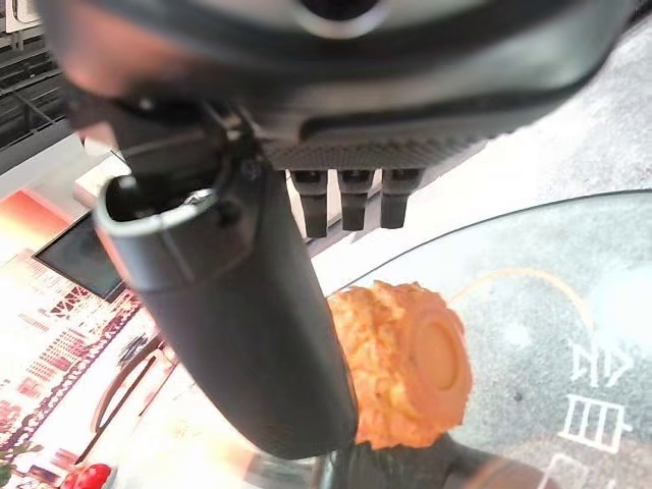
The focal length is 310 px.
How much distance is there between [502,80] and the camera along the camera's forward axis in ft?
0.162

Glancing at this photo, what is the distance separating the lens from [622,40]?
29.89 inches

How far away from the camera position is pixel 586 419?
113 millimetres

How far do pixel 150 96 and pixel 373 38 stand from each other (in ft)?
0.112

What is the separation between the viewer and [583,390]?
0.391 ft

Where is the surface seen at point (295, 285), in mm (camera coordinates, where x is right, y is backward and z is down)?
(-7, -72, 7)

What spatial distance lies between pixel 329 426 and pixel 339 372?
16mm

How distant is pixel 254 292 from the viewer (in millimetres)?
62

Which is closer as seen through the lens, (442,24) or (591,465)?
(442,24)

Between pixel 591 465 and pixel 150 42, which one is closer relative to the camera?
pixel 150 42

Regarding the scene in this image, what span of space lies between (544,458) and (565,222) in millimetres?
169

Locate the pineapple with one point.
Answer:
(401, 361)

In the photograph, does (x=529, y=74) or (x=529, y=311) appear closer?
(x=529, y=74)

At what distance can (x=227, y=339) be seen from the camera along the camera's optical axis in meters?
0.065

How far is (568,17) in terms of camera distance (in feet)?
0.136

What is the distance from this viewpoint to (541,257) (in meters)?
0.224

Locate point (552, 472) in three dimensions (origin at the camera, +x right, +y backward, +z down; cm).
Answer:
(9.0, -11.9, 8.6)

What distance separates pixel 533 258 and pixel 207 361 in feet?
0.800
